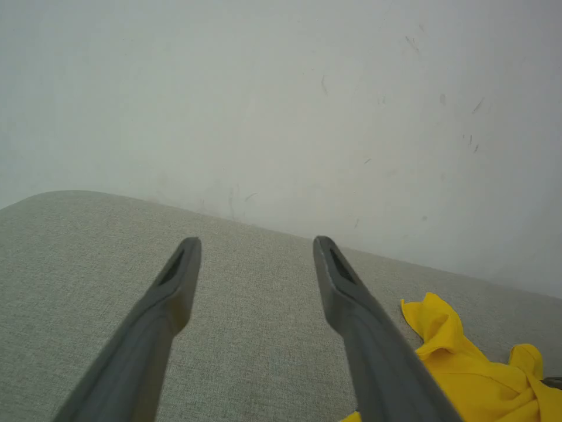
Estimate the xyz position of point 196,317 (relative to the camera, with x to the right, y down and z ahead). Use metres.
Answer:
(-0.075, 0.095, 0.256)

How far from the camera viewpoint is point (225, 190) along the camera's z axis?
0.581m

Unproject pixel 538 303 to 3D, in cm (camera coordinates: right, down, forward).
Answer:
(40.8, 14.7, 46.2)

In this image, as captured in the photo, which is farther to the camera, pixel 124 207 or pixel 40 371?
pixel 124 207

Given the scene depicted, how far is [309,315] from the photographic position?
29.2cm

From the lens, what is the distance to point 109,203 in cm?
42.4

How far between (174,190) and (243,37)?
31.4cm

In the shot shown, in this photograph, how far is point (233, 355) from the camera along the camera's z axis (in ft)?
0.760

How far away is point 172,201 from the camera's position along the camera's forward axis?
59.5 centimetres

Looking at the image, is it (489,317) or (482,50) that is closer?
(489,317)

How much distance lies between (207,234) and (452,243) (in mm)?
510

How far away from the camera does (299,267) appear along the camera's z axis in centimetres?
36.9

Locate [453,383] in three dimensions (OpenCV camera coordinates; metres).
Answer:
(0.137, 0.138, 0.234)

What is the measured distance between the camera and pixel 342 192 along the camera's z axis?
574 mm

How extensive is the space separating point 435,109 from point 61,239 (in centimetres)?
58.7

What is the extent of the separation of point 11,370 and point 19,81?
56.1cm

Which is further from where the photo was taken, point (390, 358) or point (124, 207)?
point (124, 207)

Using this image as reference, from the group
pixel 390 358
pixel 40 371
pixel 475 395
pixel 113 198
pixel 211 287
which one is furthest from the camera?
pixel 113 198

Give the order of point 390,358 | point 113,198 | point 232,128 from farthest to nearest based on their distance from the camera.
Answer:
1. point 232,128
2. point 113,198
3. point 390,358

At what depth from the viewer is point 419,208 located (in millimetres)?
583

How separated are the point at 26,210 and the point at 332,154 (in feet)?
1.580

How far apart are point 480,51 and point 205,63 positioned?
17.78 inches

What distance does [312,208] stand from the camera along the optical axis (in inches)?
23.31
